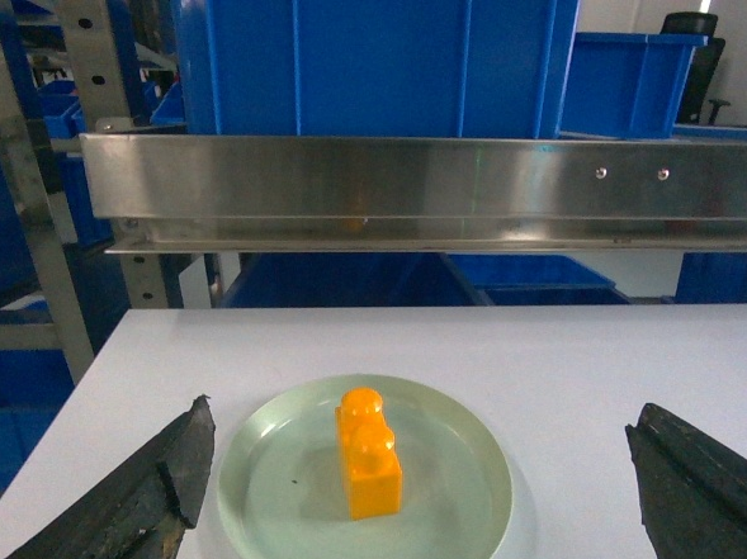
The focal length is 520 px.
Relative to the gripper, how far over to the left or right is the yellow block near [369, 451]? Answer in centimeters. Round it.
Left 1 cm.

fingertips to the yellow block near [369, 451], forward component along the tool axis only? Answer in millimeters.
Approximately 130 mm.

